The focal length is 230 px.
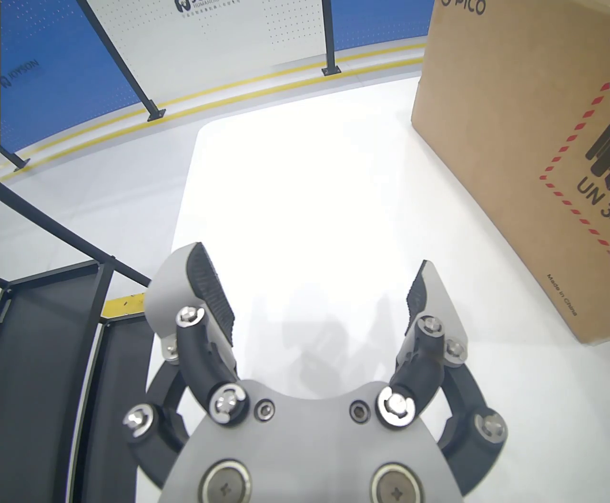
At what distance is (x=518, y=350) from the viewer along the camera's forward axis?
160 millimetres

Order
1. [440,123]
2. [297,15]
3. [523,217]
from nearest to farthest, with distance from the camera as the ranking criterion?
[523,217] < [440,123] < [297,15]

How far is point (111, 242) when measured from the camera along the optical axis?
1119 mm

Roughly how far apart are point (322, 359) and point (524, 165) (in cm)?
21.8

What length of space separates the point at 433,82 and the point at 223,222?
0.282m

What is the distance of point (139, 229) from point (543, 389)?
1452 millimetres

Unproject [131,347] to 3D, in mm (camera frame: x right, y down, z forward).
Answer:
(-694, 370, 845)

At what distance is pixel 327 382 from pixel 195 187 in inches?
11.48

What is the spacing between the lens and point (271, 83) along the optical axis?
171.6cm

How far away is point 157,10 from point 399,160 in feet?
6.568

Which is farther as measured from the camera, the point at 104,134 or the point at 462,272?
the point at 104,134

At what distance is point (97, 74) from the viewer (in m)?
1.395

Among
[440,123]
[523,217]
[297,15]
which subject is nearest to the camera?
[523,217]

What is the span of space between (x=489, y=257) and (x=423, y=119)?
19.0 centimetres

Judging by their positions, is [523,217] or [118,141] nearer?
[523,217]

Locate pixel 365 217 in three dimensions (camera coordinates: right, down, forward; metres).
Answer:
(0.059, -0.037, 0.246)

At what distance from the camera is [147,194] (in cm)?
126.4

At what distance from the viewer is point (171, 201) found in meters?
1.220

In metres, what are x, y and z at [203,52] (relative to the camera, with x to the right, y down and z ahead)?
(-0.757, -1.400, 1.513)

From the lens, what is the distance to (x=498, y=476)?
4.85 inches

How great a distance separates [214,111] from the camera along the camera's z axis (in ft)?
5.403

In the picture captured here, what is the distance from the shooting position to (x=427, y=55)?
9.08 inches

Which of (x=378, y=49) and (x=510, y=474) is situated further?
(x=378, y=49)
